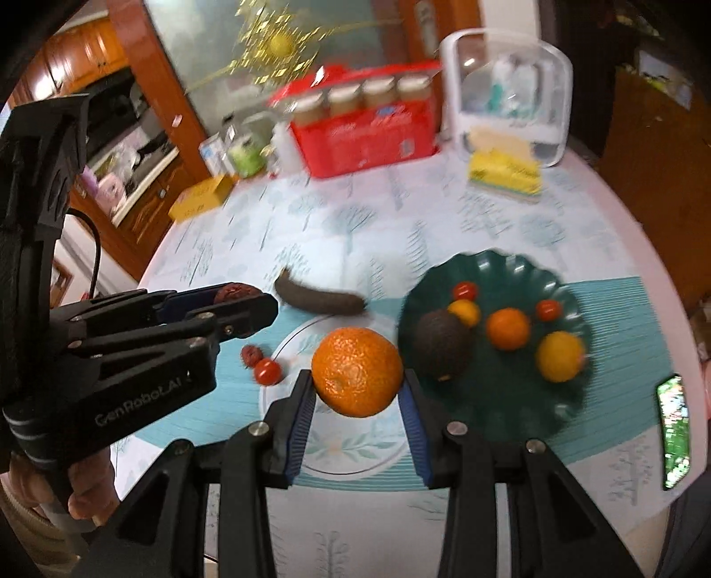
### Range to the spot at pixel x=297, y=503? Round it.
approximately 0.23 m

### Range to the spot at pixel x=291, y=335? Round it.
approximately 0.34 m

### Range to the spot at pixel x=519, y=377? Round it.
approximately 0.24 m

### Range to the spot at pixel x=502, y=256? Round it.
approximately 0.31 m

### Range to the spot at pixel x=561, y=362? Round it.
approximately 0.20 m

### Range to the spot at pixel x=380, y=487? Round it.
approximately 0.22 m

